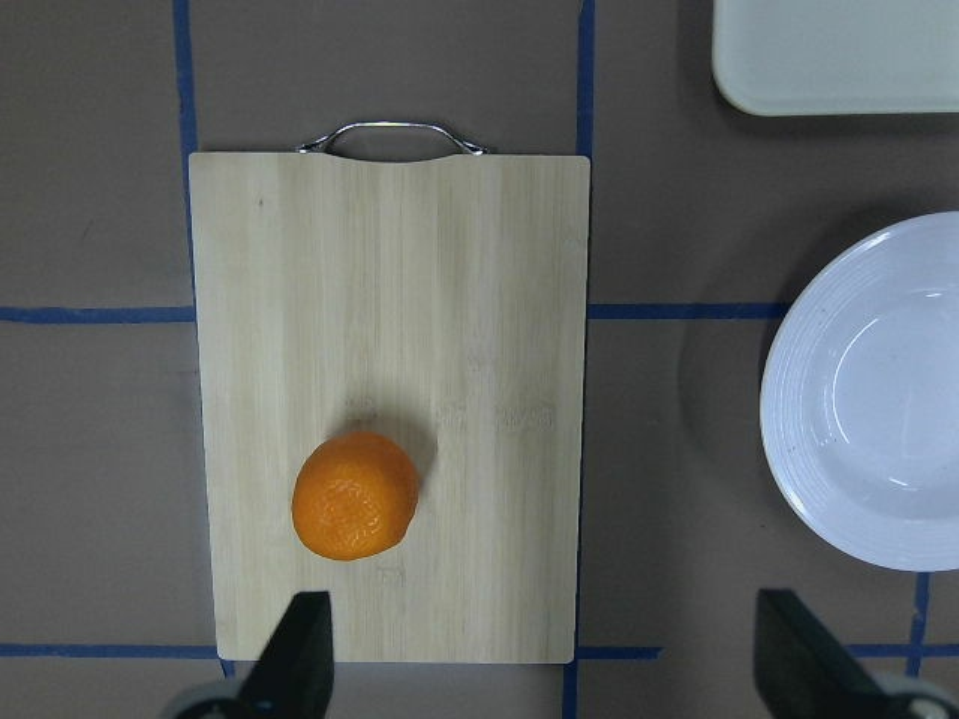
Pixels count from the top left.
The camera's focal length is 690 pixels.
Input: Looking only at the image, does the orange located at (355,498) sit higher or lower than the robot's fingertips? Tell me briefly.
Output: The orange located at (355,498) is higher in the image.
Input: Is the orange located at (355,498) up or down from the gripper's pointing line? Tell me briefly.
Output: Move the gripper down.
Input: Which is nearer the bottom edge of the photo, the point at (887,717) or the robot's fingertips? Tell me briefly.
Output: The point at (887,717) is closer to the bottom edge than the robot's fingertips.
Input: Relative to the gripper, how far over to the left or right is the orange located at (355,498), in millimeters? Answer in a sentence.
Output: The off-center distance of the orange located at (355,498) from the gripper centerline is 83 millimeters left.
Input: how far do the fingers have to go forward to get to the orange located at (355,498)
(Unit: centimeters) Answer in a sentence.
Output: The remaining forward travel before the fingers are even with the orange located at (355,498) is 22.0 centimeters.
